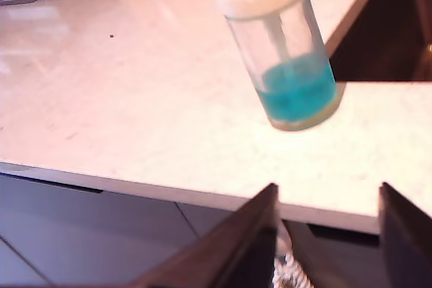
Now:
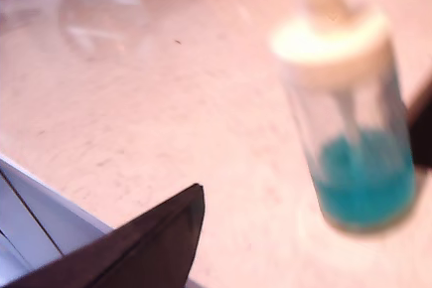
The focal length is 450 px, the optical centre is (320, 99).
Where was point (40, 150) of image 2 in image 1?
[3, 140]
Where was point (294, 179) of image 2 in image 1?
[244, 109]
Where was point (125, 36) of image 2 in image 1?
[56, 41]
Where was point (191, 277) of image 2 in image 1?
[176, 187]
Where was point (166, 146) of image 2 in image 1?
[126, 112]
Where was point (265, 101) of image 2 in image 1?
[207, 64]
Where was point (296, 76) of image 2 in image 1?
[237, 5]
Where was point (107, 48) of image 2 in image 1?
[41, 53]
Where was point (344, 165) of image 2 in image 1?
[282, 73]
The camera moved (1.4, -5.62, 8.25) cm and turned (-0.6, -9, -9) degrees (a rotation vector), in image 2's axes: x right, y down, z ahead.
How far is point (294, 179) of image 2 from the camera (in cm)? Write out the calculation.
In image 1: (244, 109)
Lens distortion: small
Without the rotation = (244, 109) rotated by (0.6, 9, 9) degrees = (315, 98)
Disparity in y = 98 - 179 = -81 px
Pixels from centre = 98 - 99 = -1 px
Depth = (focal length * move down - pixels from centre * move ahead) / disparity = (450 * (-5.62) - (-1) * 8.25) / (-81) = (-2529 - (-8.25)) / (-81) = -2520.75 / (-81) = 31.1 cm
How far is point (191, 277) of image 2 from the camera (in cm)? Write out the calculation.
In image 1: (176, 187)
Lens distortion: small
Without the rotation = (176, 187) rotated by (0.6, 9, 9) degrees = (240, 162)
Disparity in y = 162 - 277 = -115 px
Pixels from centre = 162 - 99 = 63 px
Depth = (focal length * move down - pixels from centre * move ahead) / disparity = (450 * (-5.62) - 63 * 8.25) / (-115) = (-2529 - 519.75) / (-115) = -3048.75 / (-115) = 26.5 cm
